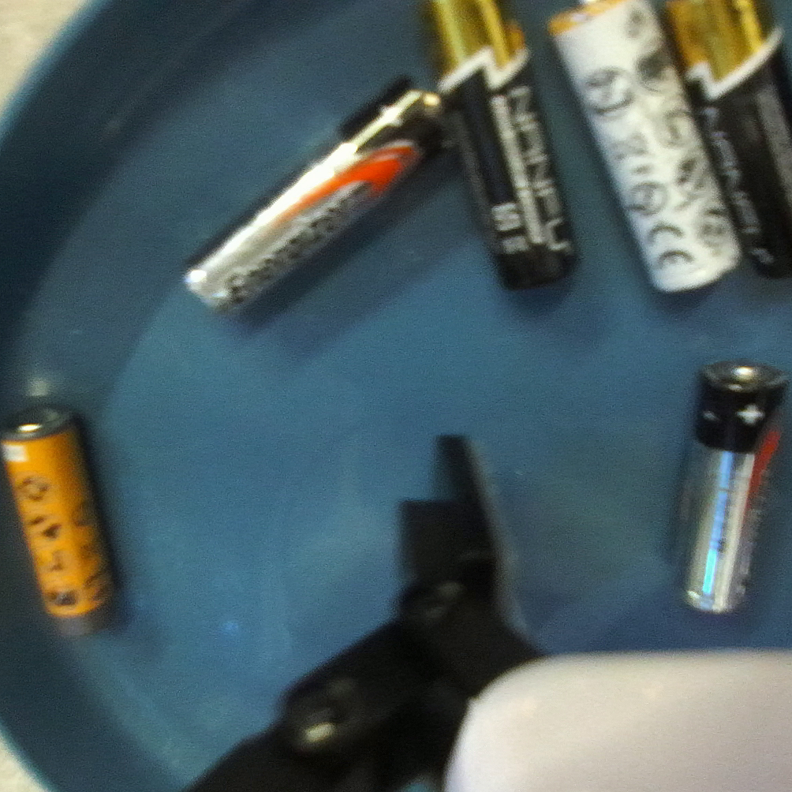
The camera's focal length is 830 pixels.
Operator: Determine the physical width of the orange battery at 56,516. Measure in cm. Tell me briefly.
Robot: Roughly 1.5cm.
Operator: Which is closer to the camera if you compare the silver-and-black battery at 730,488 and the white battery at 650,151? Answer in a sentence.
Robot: The white battery is in front.
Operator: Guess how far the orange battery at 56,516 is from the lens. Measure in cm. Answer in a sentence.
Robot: The orange battery at 56,516 sits about 16.5cm away.
